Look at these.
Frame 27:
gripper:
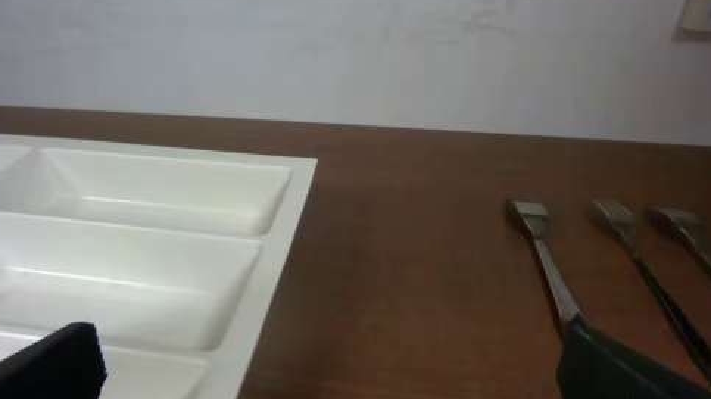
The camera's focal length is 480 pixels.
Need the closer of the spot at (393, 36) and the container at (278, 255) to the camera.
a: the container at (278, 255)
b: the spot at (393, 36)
a
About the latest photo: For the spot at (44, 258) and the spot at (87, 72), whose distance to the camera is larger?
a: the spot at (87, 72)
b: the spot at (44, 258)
a
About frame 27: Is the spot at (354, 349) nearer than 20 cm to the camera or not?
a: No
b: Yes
a
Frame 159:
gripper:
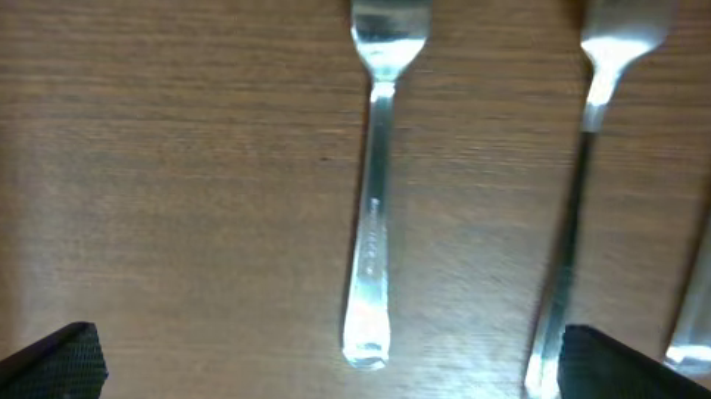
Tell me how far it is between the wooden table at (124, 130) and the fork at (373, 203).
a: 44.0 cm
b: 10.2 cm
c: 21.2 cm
b
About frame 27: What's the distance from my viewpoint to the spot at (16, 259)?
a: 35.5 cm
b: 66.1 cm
a
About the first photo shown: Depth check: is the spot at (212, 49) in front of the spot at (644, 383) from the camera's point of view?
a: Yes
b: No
b
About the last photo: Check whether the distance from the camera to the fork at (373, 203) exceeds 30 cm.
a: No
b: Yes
a
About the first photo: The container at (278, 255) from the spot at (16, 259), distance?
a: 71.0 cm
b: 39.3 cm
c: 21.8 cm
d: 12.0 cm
c
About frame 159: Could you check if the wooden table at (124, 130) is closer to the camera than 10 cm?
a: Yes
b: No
b
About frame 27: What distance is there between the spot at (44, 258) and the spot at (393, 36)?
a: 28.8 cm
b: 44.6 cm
b
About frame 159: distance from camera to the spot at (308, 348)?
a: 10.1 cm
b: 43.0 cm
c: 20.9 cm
c
